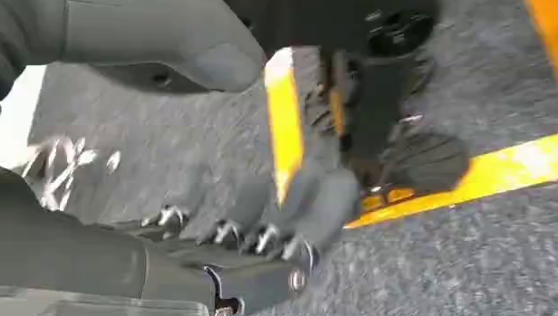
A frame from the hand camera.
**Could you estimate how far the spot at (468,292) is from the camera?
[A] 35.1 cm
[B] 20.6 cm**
[A] 35.1 cm

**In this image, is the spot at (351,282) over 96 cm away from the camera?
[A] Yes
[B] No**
[B] No

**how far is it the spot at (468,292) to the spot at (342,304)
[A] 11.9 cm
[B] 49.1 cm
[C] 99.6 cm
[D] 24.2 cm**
[A] 11.9 cm

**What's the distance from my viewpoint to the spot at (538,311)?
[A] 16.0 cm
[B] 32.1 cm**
[B] 32.1 cm

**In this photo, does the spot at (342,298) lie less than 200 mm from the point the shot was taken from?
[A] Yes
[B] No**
[B] No

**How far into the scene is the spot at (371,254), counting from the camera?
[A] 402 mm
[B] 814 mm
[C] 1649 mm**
[A] 402 mm

